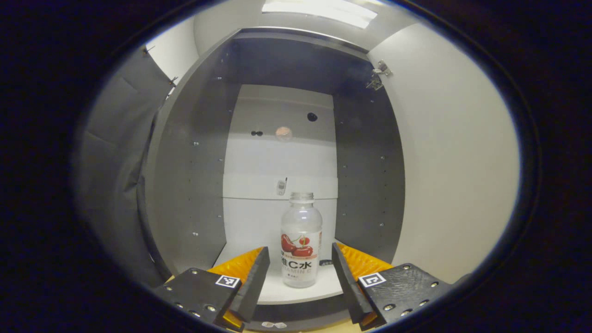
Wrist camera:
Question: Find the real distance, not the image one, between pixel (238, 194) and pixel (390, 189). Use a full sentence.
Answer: A straight line from pixel (238, 194) to pixel (390, 189) would be 38.9 cm long.

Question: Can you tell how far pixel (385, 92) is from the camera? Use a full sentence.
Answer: The depth of pixel (385, 92) is 24.8 cm.

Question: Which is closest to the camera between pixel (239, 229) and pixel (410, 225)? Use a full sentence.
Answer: Comparing pixel (239, 229) with pixel (410, 225), the nearer to the camera is pixel (410, 225).

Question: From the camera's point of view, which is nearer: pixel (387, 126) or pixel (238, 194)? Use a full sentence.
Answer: Comparing how far pixel (387, 126) and pixel (238, 194) are from the camera, the nearer is pixel (387, 126).

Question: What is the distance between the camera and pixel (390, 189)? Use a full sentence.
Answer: From where the picture was taken, pixel (390, 189) is about 25.1 cm away.

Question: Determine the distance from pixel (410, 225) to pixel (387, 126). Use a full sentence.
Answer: The distance from pixel (410, 225) to pixel (387, 126) is 22.7 cm.

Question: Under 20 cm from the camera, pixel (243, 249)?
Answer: no

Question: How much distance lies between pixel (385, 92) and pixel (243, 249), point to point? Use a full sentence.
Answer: A straight line from pixel (385, 92) to pixel (243, 249) would be 59.1 cm long.

